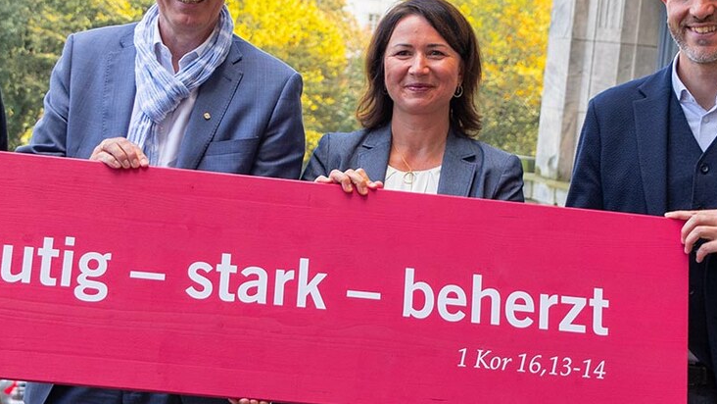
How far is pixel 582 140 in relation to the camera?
3.41 metres

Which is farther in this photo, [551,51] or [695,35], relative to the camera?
[551,51]

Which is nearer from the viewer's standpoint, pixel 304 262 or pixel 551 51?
pixel 304 262

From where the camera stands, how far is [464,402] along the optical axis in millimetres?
3252

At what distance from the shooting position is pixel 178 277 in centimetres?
324

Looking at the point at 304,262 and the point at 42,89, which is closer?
the point at 304,262

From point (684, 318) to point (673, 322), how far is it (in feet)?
0.09

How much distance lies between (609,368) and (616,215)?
15.5 inches

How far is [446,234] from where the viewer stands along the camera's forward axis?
10.8ft

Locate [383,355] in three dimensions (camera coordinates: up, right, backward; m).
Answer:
(-0.39, 0.06, -3.26)

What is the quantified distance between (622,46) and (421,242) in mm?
7497

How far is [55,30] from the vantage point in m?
42.0

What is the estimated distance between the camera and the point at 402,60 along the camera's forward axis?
11.2 ft

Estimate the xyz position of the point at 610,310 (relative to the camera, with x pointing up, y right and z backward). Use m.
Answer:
(-0.28, 0.65, -3.34)

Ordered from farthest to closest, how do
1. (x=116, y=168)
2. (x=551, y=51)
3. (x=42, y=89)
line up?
(x=42, y=89)
(x=551, y=51)
(x=116, y=168)

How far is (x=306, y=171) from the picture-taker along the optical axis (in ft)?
11.3

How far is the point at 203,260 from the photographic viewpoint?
325 centimetres

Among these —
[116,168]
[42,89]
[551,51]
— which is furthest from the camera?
[42,89]

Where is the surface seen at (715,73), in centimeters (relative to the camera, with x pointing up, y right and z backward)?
(33, 91, -329)

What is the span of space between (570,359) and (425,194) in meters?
0.56

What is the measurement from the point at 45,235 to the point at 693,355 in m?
1.69

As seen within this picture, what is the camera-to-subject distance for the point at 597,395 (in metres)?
3.29

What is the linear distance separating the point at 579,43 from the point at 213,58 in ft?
25.5
